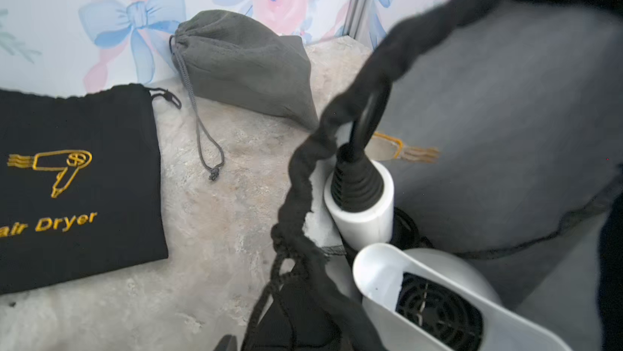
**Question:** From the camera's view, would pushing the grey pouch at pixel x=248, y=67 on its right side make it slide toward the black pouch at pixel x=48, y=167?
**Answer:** yes

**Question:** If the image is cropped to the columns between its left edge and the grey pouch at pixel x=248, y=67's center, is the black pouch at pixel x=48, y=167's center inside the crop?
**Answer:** yes

